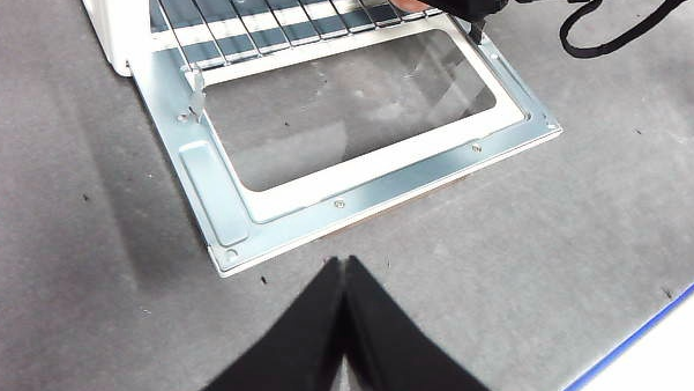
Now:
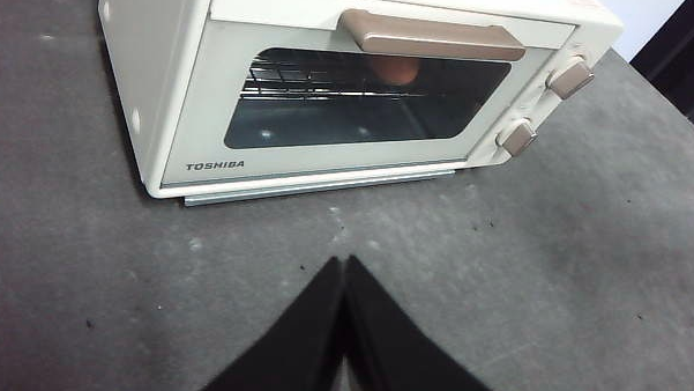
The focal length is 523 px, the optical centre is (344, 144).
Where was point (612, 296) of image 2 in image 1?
[611, 116]
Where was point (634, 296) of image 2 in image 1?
[635, 113]
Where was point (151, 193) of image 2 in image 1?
[120, 72]
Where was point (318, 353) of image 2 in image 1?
on the gripper
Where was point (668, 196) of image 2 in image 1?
[685, 5]
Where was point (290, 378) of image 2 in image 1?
on the gripper
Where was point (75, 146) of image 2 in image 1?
[43, 34]
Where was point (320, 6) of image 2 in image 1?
out of view
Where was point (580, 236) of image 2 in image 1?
[580, 60]
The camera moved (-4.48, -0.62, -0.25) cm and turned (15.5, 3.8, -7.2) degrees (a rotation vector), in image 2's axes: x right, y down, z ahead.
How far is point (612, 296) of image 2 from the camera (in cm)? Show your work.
Match in image 1: (611, 116)
Lens distortion: small
Corrected for the turn = (611, 116) rotated by (-15.5, -3.8, 7.2) degrees = (568, 290)
Shift in x = 568 - 612 = -44 px
Pixels from centre = 568 - 344 = 224 px
Depth = (focal length * move right - pixels from centre * move ahead) / shift = (523 * (-4.48) - 224 * (-0.25)) / (-44) = (-2343.04 - (-56)) / (-44) = -2287.04 / (-44) = 52.0 cm
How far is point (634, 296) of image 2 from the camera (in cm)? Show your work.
Match in image 1: (635, 113)
Lens distortion: small
Corrected for the turn = (635, 113) rotated by (-15.5, -3.8, 7.2) degrees = (592, 289)
Shift in x = 592 - 634 = -42 px
Pixels from centre = 592 - 344 = 248 px
Depth = (focal length * move right - pixels from centre * move ahead) / shift = (523 * (-4.48) - 248 * (-0.25)) / (-42) = (-2343.04 - (-62)) / (-42) = -2281.04 / (-42) = 54.3 cm
